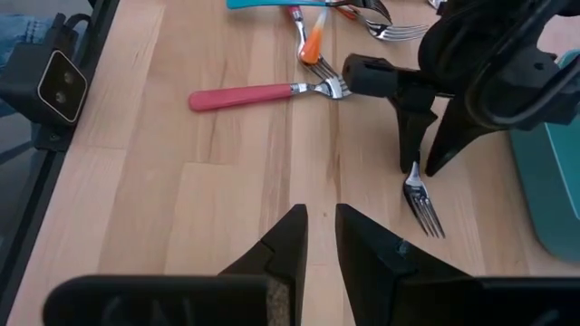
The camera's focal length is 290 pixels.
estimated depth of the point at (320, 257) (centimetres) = 23.7
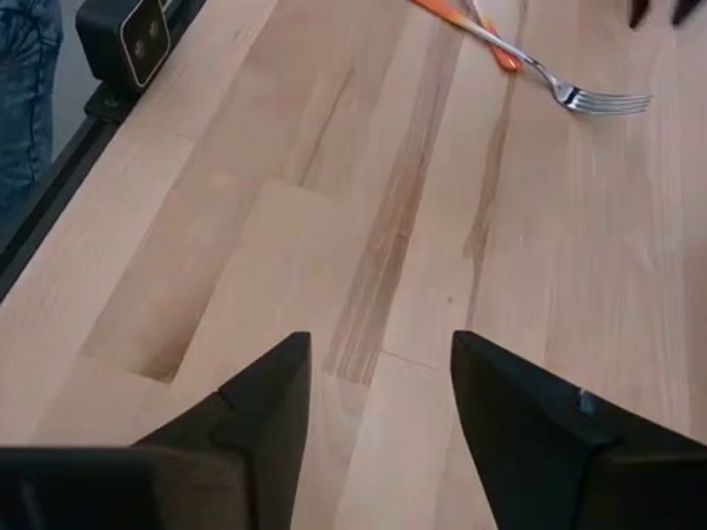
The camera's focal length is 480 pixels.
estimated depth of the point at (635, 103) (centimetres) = 38.8
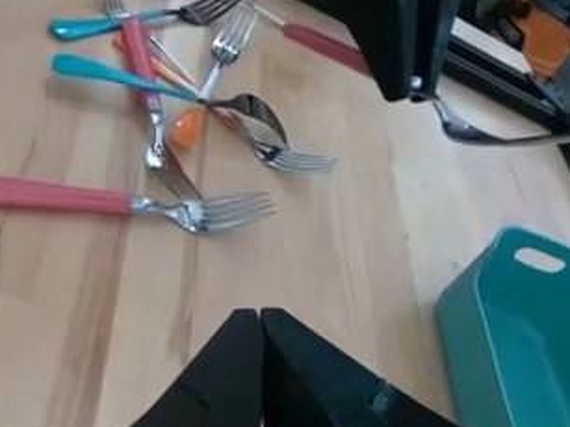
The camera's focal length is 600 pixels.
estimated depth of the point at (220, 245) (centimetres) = 40.0
